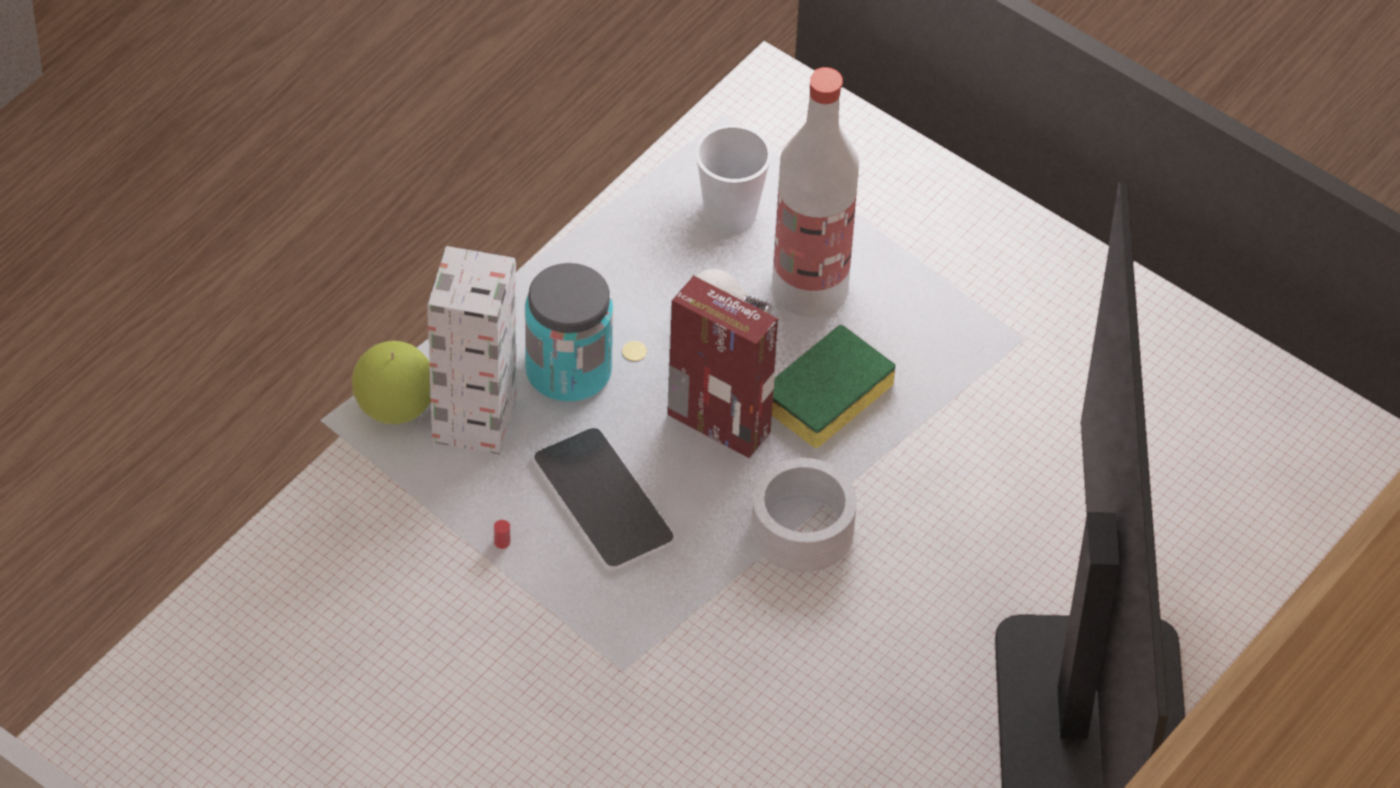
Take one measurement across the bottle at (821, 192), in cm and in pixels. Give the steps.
True size: about 7.4 cm
Endpoints: (778, 189), (856, 195)
Apparent size = sqrt((856 - 778)^2 + (195 - 189)^2) = 78 px
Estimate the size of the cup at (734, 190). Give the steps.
True size: about 10.6 cm
Endpoints: (734, 125), (734, 233)
Apparent size = 233 - 125 = 108 px
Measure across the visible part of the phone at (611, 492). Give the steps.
True size: about 7.6 cm
Endpoints: (572, 520), (635, 477)
Apparent size = sqrt((635 - 572)^2 + (520 - 477)^2) = 76 px
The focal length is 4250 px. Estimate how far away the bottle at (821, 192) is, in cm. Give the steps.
Distance = focal length * true size / apparent size = 4250 * 7.4 / 78 = 403.2 cm
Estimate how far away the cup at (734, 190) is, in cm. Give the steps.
Distance = focal length * true size / apparent size = 4250 * 10.6 / 108 = 417.1 cm
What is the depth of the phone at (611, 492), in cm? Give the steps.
Distance = focal length * true size / apparent size = 4250 * 7.6 / 76 = 425.0 cm
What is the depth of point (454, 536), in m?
3.964
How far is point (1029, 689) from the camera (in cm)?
386.4
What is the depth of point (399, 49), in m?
5.560
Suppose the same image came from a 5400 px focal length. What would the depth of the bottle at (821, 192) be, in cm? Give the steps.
Distance = focal length * true size / apparent size = 5400 * 7.4 / 78 = 512.3 cm
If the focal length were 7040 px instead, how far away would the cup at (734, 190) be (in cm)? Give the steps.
Distance = focal length * true size / apparent size = 7040 * 10.6 / 108 = 691.0 cm
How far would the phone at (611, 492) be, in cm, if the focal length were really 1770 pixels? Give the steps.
Distance = focal length * true size / apparent size = 1770 * 7.6 / 76 = 177.0 cm
